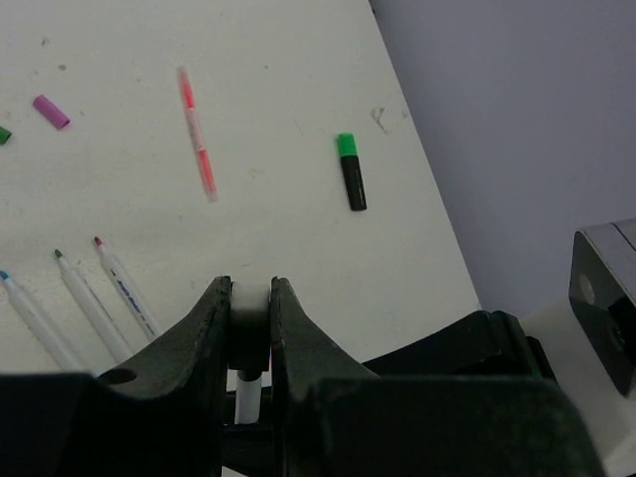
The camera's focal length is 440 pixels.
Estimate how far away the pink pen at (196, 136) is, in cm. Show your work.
Physical size ≈ 15.4 cm
Edge pixels: (179, 67), (213, 201)
Size in pixels = √((213 − 179)² + (201 − 67)²) = 138 px
Distance from the camera = focal length × physical size / size in pixels = 440 × 15.4 / 138 = 49.1 cm
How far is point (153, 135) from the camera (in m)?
0.434
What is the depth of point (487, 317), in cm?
16.5
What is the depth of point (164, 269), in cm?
39.9
